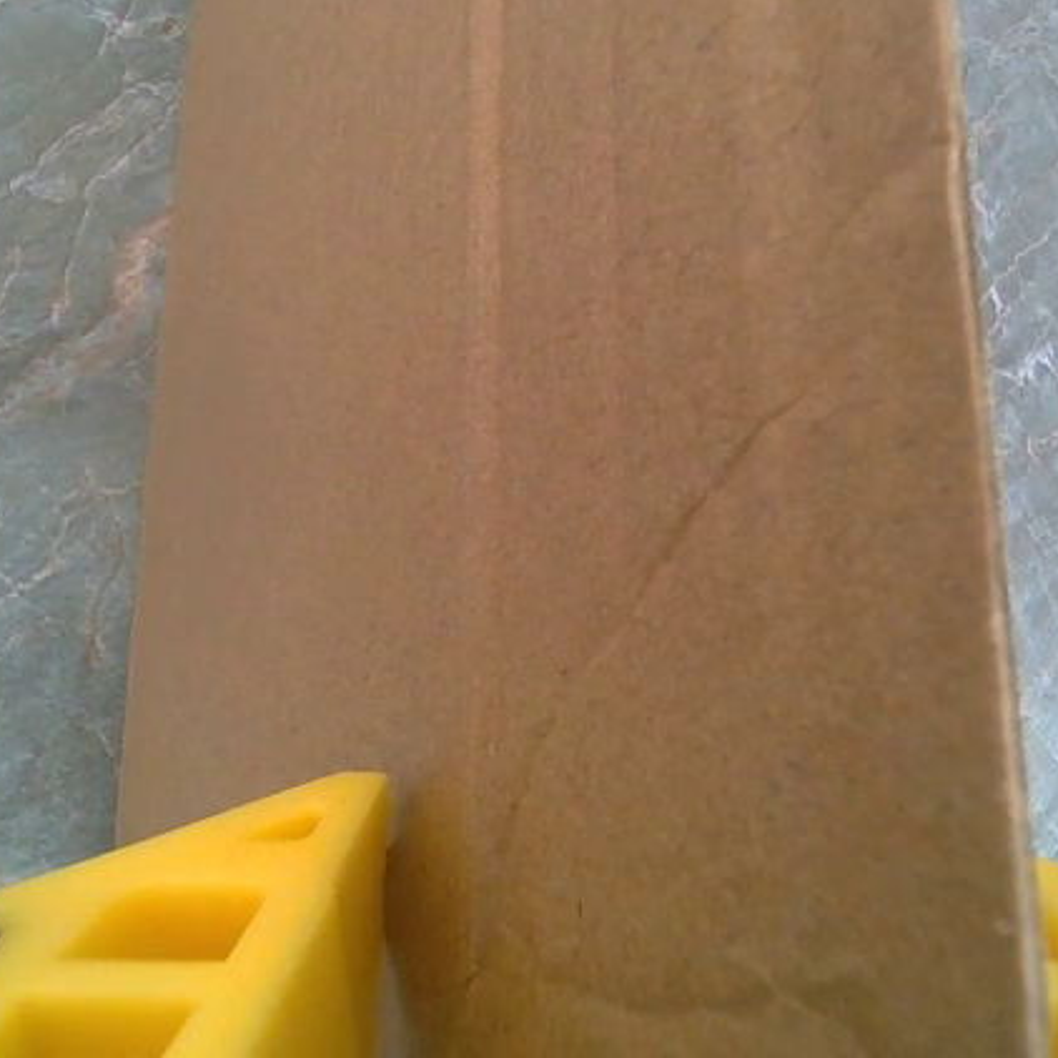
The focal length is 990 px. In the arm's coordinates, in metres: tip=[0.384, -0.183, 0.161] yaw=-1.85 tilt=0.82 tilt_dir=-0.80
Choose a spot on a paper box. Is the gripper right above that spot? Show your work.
Paper box: pixel (567, 357)
Where the gripper would land: (566, 823)
Error right in the image ≈ -0.005 m
Error up in the image ≈ 0.042 m
Image right, in the arm's axes = (cos(yaw), sin(yaw)) = (cos(-1.85), sin(-1.85)) = (-0.276, -0.961)
Image up, in the arm's axes = (-sin(yaw), cos(yaw)) = (0.961, -0.276)
Move = error right × image right + error up × image up = -0.005 × (-0.276, -0.961) + 0.042 × (0.961, -0.276) = (0.042, -0.007) m
Target = tip + move = (0.384, -0.183) + (0.042, -0.007) = (0.426, -0.190) m
Length of the move = √(0.042² + (-0.007)²) = 0.043 m
Lined up (within 0.02 m)? 0.043 ≥ 0.02, so no
